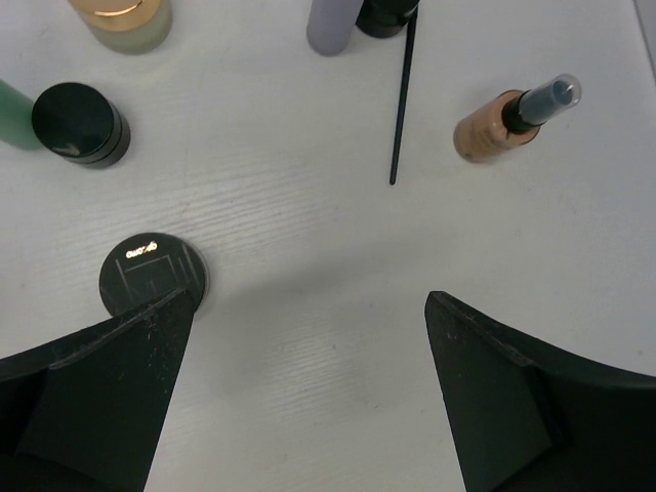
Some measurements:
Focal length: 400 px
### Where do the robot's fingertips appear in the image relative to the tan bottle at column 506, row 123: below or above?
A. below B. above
A

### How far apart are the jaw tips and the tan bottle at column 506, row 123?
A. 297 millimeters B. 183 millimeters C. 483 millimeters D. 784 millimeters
B

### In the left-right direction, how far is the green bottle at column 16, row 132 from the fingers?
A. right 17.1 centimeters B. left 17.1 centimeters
B

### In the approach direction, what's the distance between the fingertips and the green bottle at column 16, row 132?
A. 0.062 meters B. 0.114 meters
B

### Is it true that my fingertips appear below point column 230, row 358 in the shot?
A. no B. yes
A

